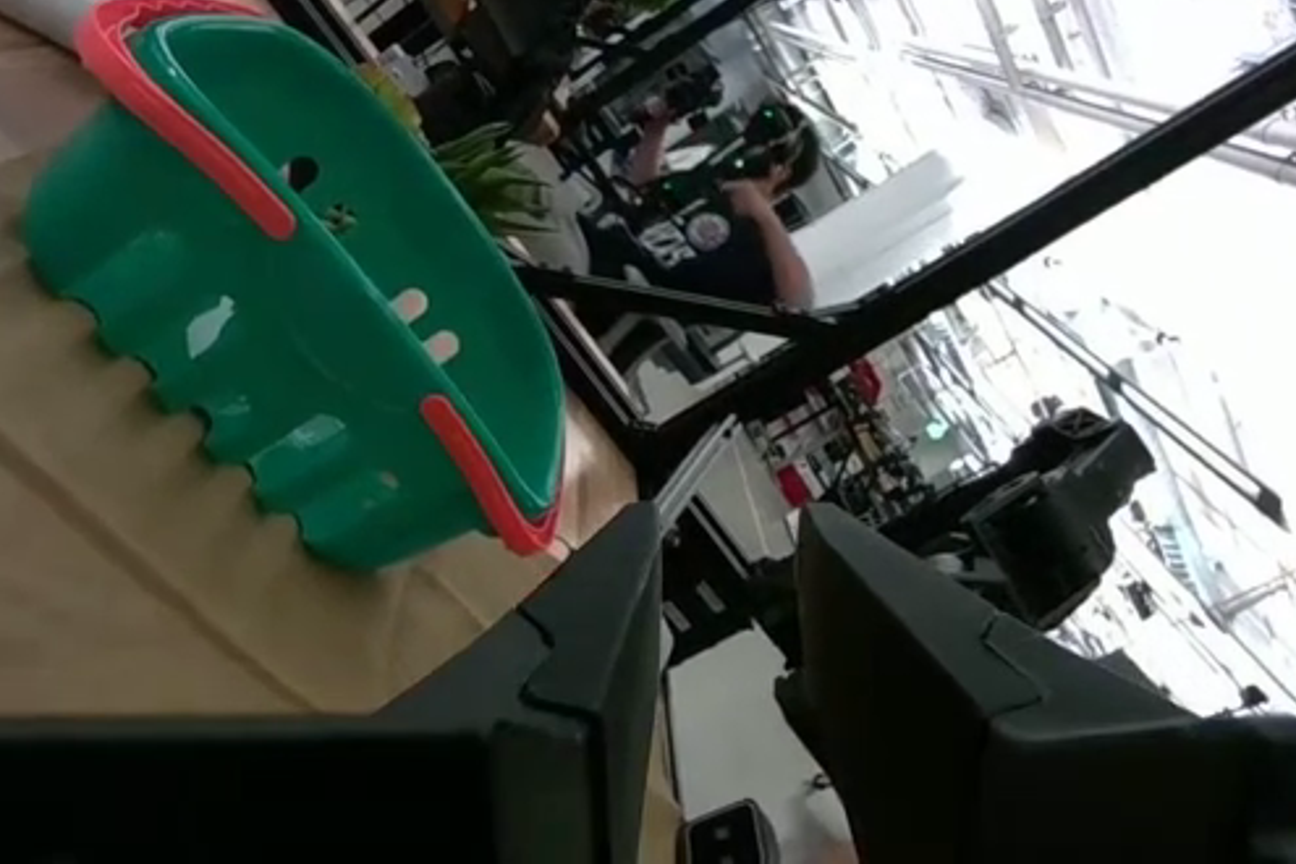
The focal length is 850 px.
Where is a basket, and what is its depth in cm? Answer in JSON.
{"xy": [255, 226], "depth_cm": 25.9}
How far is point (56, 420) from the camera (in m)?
0.26
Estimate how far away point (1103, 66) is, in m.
3.79
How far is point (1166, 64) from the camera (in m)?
3.47
